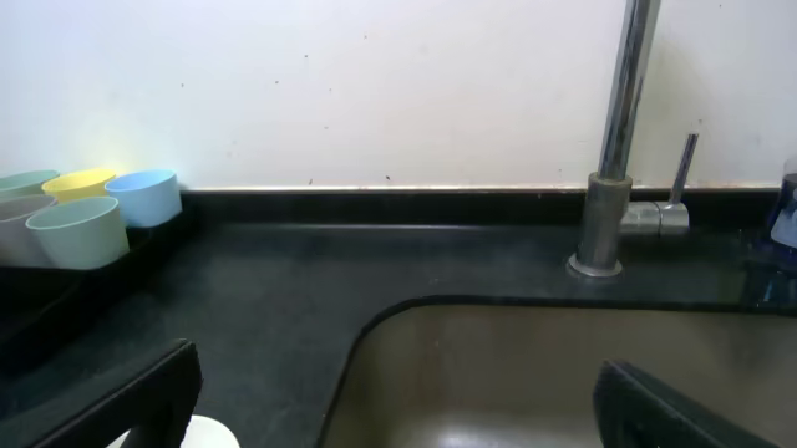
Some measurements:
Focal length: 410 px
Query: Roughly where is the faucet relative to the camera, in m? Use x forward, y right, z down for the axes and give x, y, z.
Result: [0.354, 0.189, -0.008]
